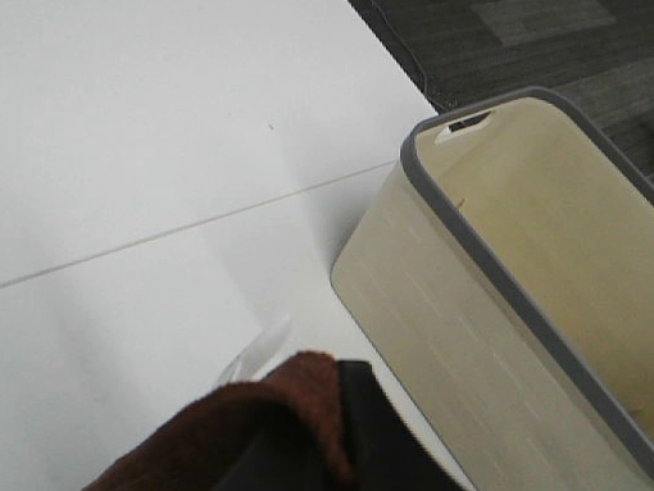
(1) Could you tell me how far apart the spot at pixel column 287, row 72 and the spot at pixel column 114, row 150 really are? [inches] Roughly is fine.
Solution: 11
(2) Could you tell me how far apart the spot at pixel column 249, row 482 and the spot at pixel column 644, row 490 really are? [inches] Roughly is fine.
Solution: 18
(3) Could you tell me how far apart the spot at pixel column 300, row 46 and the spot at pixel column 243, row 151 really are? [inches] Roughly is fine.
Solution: 9
